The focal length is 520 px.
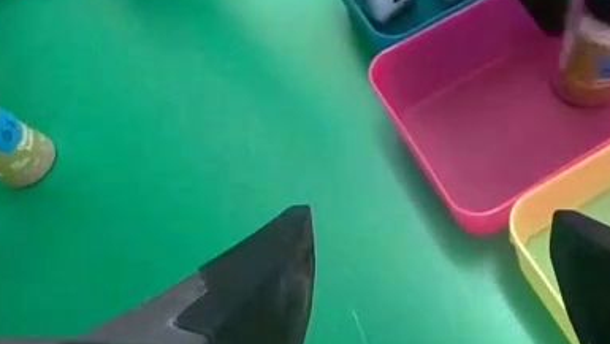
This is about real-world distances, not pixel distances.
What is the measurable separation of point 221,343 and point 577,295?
0.212 feet

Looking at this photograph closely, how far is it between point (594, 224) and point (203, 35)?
42.9 centimetres

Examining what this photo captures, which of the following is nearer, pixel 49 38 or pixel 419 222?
pixel 419 222

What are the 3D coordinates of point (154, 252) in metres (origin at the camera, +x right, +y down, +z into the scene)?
(-0.105, 0.057, 0.393)

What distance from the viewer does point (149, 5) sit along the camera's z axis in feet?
1.661

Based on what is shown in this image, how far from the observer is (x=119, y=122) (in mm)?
455

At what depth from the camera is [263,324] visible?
7.8 cm

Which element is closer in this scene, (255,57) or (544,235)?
(544,235)

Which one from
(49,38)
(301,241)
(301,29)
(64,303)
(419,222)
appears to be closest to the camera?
(301,241)

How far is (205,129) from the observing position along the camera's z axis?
427mm

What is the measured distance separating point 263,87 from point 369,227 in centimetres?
15.2

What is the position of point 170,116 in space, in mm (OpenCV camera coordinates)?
(-107, -46, 441)

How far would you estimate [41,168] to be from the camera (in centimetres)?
44.4

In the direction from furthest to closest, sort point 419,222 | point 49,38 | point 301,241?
point 49,38 > point 419,222 > point 301,241

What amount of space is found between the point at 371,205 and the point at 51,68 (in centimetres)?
33.4

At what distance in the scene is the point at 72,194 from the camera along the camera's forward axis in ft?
1.434

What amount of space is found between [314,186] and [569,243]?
28.6 centimetres

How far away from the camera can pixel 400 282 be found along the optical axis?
1.081 ft

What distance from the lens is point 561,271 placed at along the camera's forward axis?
3.79 inches

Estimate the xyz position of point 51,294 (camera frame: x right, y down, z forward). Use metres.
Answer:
(-0.177, 0.086, 0.404)

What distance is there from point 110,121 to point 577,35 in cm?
36.9

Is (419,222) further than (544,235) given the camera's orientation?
Yes

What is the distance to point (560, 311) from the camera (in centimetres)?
24.9
